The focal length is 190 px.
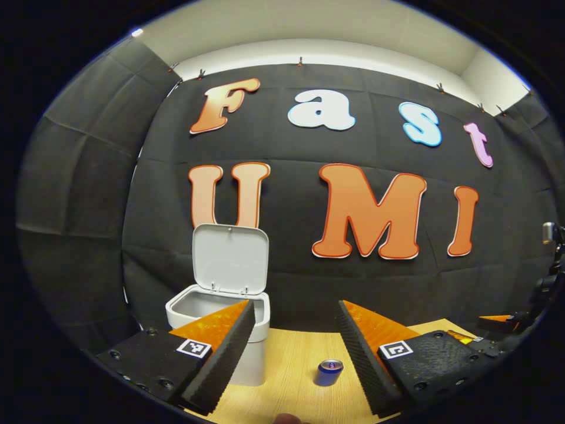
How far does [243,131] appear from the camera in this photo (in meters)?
0.696

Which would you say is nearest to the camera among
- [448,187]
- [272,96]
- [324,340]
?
[448,187]

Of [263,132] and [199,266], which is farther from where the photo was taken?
[263,132]

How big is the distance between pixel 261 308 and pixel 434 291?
66.2 centimetres

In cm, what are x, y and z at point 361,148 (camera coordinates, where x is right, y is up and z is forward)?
(27.1, 25.2, 57.9)

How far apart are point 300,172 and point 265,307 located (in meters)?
0.475

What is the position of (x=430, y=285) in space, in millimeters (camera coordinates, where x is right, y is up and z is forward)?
(562, -320, 503)

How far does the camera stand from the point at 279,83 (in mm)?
704

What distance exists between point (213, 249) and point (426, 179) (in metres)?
0.751

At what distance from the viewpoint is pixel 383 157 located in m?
0.549

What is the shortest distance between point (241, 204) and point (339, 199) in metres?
0.332

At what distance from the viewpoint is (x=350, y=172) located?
0.562m

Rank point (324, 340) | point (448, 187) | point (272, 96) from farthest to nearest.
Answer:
1. point (272, 96)
2. point (324, 340)
3. point (448, 187)

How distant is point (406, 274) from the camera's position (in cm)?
52.2

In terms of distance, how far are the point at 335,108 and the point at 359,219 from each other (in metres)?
0.507

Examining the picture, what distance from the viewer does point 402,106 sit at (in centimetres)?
53.4

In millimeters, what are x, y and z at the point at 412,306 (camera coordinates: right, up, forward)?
(502, -423, 518)

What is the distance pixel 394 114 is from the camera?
550mm

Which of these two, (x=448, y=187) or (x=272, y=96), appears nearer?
(x=448, y=187)

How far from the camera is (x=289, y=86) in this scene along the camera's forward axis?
692mm

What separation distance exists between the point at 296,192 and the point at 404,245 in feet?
1.357

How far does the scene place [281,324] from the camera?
62.6 centimetres

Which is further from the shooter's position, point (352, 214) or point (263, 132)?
point (263, 132)
